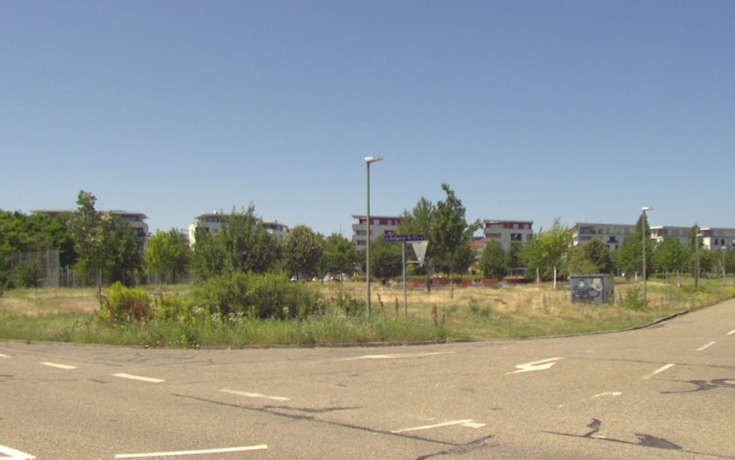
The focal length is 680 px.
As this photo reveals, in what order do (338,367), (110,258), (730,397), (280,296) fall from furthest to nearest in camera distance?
1. (110,258)
2. (280,296)
3. (338,367)
4. (730,397)

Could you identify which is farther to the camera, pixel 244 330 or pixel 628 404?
pixel 244 330

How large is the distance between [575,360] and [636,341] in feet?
20.8

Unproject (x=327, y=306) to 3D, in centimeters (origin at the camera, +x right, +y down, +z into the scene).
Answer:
(-116, 215, 1968)

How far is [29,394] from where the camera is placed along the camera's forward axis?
1028 cm

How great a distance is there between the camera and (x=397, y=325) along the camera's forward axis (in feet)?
64.4

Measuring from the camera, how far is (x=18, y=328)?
74.2 feet

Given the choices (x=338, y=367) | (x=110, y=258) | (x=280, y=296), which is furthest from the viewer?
(x=110, y=258)

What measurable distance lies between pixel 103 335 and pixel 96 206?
50.3ft

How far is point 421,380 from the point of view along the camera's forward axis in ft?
38.9

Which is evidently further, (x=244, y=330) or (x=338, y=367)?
(x=244, y=330)

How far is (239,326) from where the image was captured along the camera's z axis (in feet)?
62.7

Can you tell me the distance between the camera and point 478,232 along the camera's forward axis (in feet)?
129

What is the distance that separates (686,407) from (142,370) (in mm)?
10090

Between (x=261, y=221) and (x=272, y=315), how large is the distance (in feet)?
11.9

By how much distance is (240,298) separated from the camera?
20285 mm

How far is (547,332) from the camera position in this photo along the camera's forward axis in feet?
78.8

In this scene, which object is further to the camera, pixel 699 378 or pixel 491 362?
pixel 491 362

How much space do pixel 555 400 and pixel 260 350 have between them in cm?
1019

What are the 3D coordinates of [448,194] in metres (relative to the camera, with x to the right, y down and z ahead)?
(4.64, -1.97, 40.10)

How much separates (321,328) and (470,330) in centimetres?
672

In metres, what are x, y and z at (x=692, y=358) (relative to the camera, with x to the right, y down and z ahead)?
(7.04, 2.72, 15.19)

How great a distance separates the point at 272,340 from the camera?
721 inches
